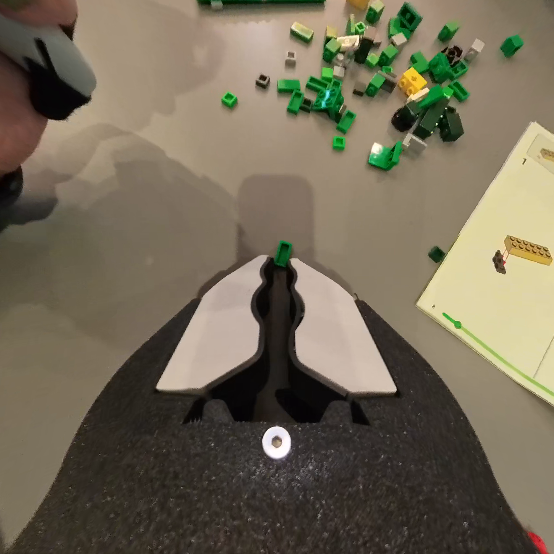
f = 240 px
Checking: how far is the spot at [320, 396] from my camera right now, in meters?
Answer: Somewhere near 0.069 m.
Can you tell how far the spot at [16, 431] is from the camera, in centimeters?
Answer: Around 12.4 cm.
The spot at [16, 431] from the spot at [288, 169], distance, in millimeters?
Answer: Around 211 mm.
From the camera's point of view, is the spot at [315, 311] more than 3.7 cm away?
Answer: Yes.
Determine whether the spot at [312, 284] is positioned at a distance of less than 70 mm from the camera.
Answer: No.
